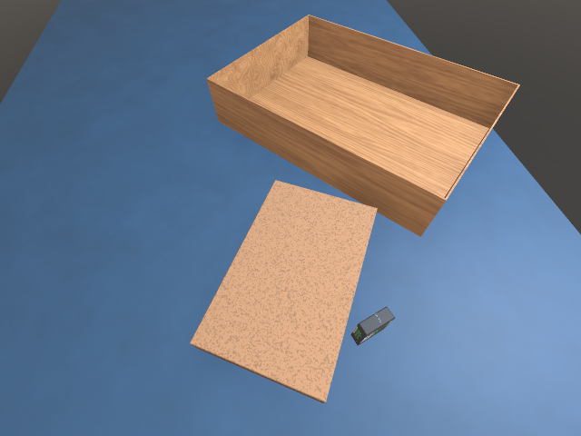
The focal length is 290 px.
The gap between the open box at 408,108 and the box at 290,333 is 1.8 cm.
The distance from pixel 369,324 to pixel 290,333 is 7.7 cm.
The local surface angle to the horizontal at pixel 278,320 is 0 degrees.
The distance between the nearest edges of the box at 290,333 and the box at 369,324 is 0.9 cm.
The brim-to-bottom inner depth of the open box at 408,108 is 7.7 cm.
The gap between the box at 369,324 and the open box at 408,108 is 12.7 cm.
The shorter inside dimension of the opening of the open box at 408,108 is 25.4 cm.
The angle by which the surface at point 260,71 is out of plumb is 0 degrees.
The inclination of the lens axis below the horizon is 57 degrees.
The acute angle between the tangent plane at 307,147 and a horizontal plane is 90 degrees.
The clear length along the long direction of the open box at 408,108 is 37.1 cm.
